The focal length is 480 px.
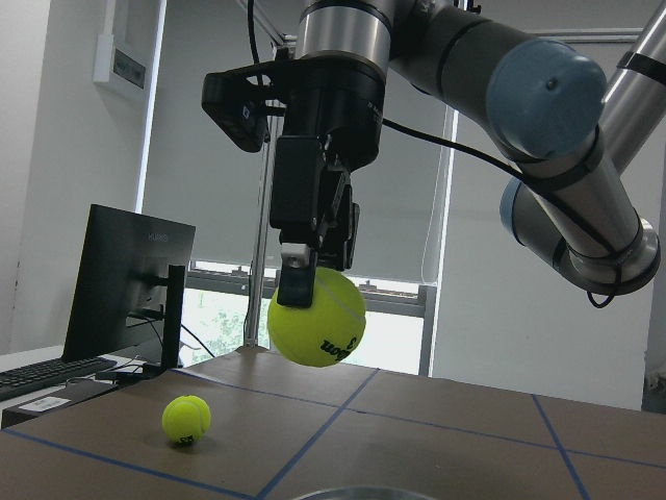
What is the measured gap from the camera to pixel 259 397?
0.950m

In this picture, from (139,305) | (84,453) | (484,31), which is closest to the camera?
(484,31)

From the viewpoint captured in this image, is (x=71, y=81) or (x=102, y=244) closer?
(x=102, y=244)

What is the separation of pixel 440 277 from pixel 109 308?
66.75 inches

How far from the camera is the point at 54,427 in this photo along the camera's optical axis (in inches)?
27.71

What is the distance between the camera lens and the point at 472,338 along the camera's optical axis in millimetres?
2338

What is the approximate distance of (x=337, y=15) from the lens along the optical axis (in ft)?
1.090

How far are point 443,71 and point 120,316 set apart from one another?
94.4 centimetres

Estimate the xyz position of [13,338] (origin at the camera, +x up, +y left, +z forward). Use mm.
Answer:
(-375, 1396, 2099)

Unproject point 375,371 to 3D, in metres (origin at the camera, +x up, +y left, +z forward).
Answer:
(-0.311, -0.110, 1.261)

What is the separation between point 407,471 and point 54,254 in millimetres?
2151

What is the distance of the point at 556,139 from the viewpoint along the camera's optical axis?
35.0 centimetres

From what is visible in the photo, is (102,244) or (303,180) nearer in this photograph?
(303,180)

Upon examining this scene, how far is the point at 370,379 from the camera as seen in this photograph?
1171 mm

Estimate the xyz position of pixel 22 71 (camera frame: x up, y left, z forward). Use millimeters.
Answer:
(800, 1375, 2127)

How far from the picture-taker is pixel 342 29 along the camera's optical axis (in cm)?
33.0

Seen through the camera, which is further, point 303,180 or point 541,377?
point 541,377

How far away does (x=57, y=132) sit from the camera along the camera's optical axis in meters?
2.235

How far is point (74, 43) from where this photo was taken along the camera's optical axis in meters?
2.284

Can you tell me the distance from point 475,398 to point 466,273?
1.313 m

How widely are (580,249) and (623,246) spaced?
0.142 feet

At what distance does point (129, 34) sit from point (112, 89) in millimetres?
333

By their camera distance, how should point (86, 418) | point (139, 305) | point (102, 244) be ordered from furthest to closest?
point (139, 305) → point (102, 244) → point (86, 418)
